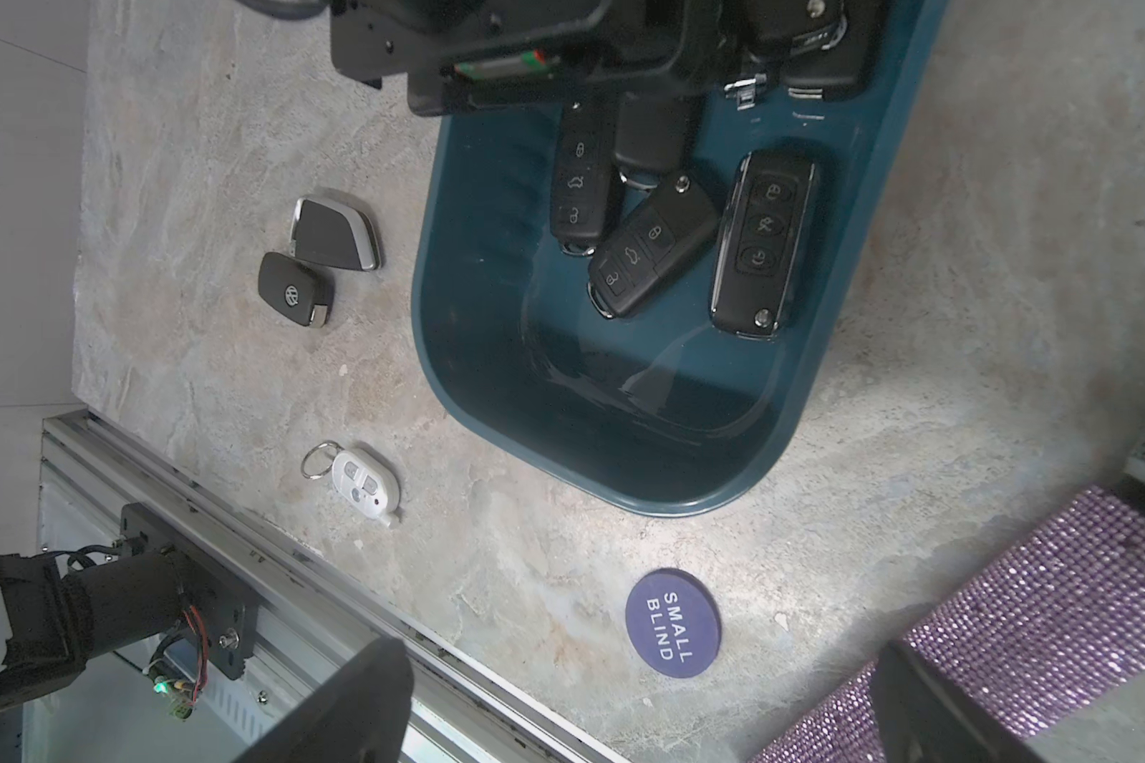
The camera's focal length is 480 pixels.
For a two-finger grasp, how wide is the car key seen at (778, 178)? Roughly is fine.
Around 33 mm across.
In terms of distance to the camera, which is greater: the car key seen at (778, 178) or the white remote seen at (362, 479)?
The white remote, it's more distant.
